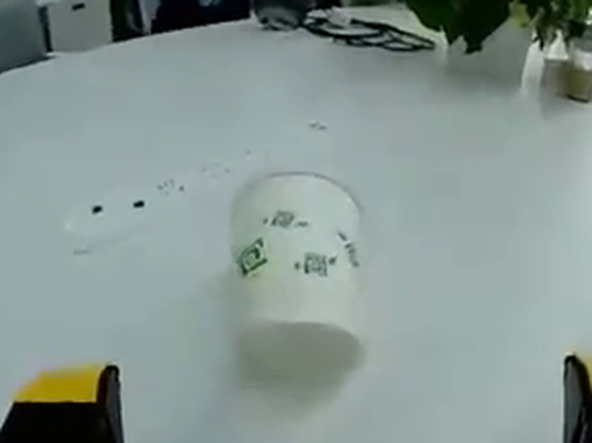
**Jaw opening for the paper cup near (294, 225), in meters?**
0.051

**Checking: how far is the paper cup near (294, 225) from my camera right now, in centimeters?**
18.9

